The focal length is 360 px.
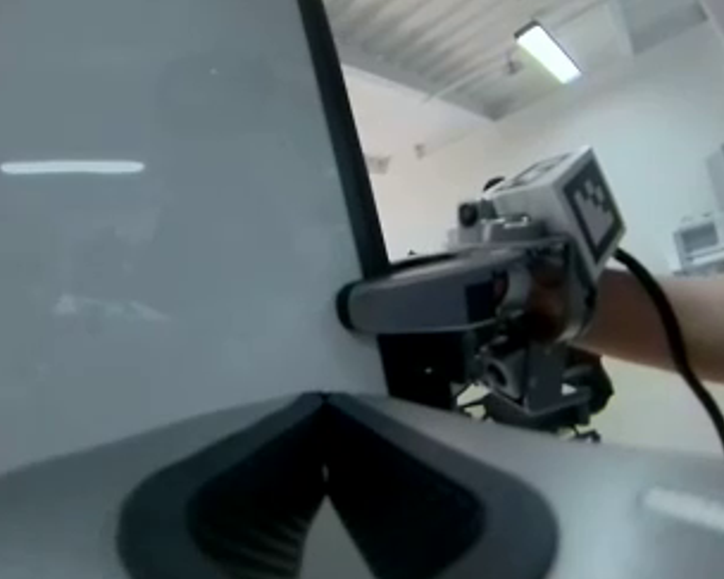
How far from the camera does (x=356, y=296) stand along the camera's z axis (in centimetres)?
17.5

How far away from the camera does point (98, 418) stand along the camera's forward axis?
11.8 centimetres

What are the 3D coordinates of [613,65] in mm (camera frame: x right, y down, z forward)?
(2433, -1929, 2667)

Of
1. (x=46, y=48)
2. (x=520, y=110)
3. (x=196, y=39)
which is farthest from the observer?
(x=520, y=110)

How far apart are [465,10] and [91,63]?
255.1 centimetres

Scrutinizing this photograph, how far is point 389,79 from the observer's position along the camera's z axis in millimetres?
2269

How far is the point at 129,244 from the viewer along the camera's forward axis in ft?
0.409

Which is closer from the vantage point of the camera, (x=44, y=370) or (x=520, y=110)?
(x=44, y=370)

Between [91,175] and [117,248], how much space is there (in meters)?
0.034

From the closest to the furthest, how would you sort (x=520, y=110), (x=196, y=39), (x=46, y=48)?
(x=46, y=48)
(x=196, y=39)
(x=520, y=110)

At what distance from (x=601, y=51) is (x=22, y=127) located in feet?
12.761

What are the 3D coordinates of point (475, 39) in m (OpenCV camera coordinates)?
(0.893, -1.766, 2.210)

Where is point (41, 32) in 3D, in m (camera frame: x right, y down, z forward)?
(-0.143, -0.112, 0.095)

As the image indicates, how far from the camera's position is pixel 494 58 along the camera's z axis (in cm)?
253.2

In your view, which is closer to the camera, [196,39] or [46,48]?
[46,48]

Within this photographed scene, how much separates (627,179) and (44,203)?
3813 millimetres

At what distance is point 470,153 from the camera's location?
3.746 meters

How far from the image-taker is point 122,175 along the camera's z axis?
122 mm

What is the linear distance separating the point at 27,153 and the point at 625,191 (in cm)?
380.4

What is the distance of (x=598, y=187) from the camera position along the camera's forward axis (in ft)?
0.668

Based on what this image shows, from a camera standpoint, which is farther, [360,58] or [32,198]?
[360,58]

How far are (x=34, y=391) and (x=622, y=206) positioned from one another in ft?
12.481

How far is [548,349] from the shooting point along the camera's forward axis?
21.6cm
